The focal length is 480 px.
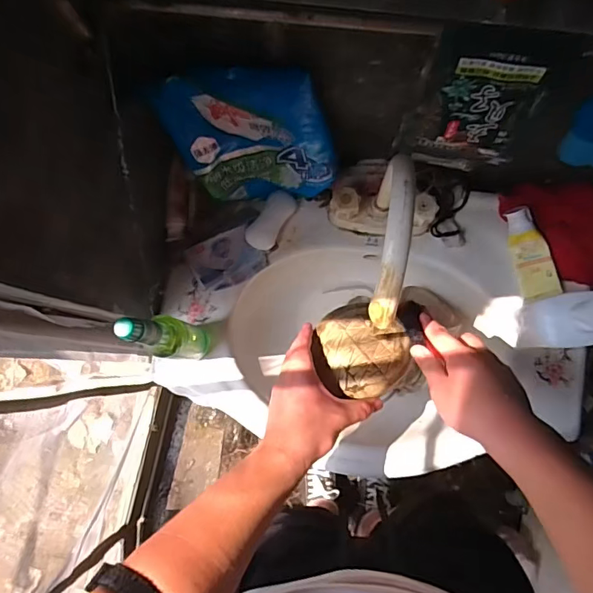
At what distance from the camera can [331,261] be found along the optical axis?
2.393 ft

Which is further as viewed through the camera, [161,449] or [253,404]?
[161,449]

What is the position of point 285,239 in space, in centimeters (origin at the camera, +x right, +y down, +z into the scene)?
(-1.6, -8.0, 67.3)

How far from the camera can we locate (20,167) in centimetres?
35.9

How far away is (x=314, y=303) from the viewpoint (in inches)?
29.86

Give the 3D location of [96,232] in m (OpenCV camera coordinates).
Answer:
(-0.199, -0.064, 0.478)

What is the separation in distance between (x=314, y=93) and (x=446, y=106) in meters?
0.192

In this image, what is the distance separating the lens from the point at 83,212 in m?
0.450

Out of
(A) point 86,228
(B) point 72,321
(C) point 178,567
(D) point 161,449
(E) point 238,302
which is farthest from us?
(D) point 161,449

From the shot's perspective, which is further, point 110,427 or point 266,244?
point 110,427

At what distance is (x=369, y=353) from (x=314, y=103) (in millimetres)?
280

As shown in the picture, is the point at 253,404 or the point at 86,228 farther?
the point at 253,404

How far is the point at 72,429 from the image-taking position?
4.762 feet

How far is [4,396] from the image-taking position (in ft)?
2.145

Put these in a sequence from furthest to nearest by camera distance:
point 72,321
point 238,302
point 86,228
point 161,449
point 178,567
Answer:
point 161,449 > point 238,302 > point 72,321 > point 86,228 > point 178,567

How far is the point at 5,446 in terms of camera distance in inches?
57.69

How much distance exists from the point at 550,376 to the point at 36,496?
4.814 feet

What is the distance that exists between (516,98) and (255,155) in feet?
1.162

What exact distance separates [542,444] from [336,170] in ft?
1.255

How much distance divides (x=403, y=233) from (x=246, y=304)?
0.326m

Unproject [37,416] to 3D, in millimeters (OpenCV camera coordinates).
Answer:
(-784, 362, 1450)

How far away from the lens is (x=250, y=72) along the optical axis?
476 millimetres

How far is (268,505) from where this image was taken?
0.408 m
